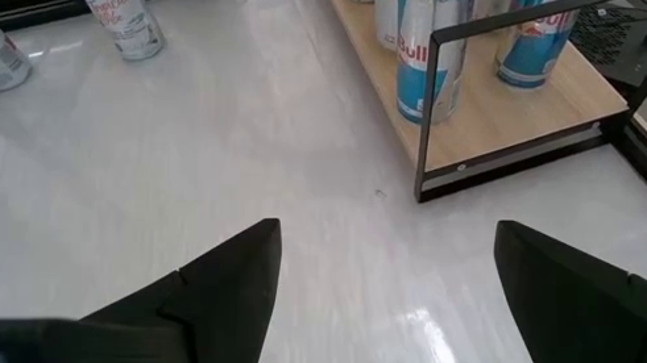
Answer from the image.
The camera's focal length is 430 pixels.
For this photo, is the spot at (252, 261) or the spot at (472, 92) closer to the camera?
=> the spot at (252, 261)
Tell me the distance from the camera to the spot at (187, 250). No need to be exact.
=> 378 mm
What's the length of the vector from the spot at (53, 157) to the spot at (88, 295)? No need to be exact.
=> 173 mm
